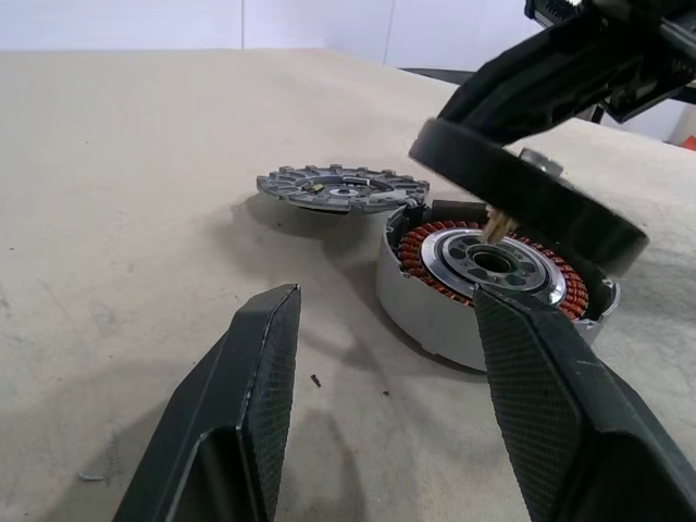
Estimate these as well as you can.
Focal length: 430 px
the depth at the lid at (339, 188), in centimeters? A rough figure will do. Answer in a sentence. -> It's about 24 centimetres away.
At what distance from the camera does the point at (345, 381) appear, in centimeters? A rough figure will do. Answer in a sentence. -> It's about 14 centimetres away.
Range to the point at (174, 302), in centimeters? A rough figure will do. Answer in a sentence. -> It's roughly 17 centimetres from the lens.
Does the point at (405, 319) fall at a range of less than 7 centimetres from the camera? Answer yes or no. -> No.
